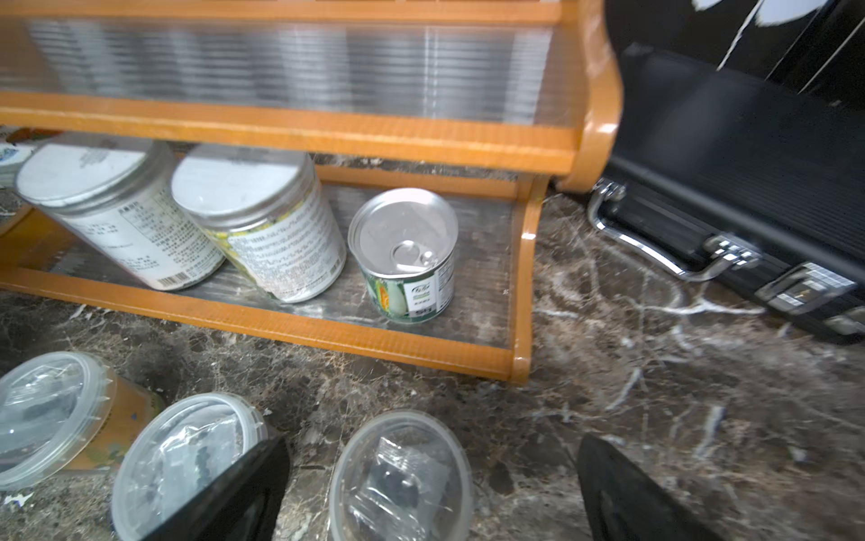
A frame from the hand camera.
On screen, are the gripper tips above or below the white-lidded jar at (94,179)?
below
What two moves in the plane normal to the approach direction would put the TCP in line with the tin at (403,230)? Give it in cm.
1.9 centimetres left / 2.2 centimetres up
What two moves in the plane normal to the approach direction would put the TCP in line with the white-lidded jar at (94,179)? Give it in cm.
21.1 centimetres left / 5.5 centimetres up
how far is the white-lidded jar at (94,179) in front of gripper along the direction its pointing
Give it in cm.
about 13.1 centimetres
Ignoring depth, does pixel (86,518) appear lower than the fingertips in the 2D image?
yes
